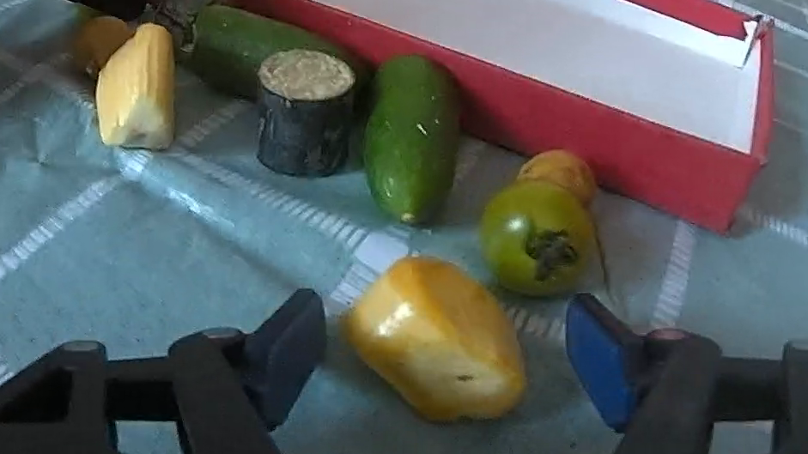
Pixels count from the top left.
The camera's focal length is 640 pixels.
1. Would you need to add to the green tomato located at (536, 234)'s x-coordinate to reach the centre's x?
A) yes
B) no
B
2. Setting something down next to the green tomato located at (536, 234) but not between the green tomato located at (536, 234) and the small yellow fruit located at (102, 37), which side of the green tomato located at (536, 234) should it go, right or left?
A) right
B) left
A
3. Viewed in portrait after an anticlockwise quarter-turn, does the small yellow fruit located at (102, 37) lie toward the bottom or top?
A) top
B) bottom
B
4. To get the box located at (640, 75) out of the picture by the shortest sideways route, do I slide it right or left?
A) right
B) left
A
